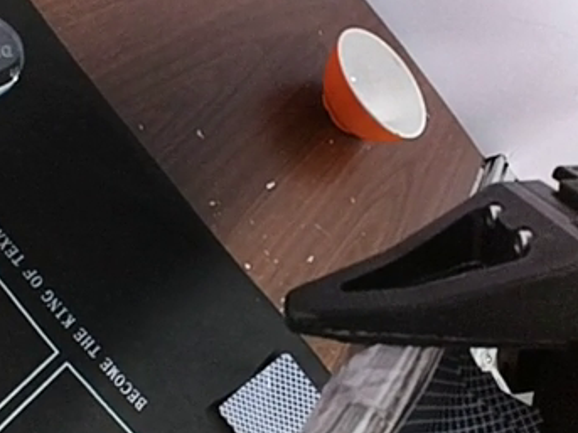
camera distance: the spot at pixel <275, 310> less than the spot at pixel <376, 53>? (yes/no) Answer: Yes.
How far is the spot at pixel <410, 320> to the spot at pixel <181, 425> in centimeters? Answer: 22.0
Find the real distance, not the image one, between the spot at pixel <224, 64> and the spot at pixel <275, 310>. I need it in centimeters. Answer: 21.1
I want to know how far the spot at pixel <181, 425> is from the camera. I need it in centimeters. Answer: 30.6
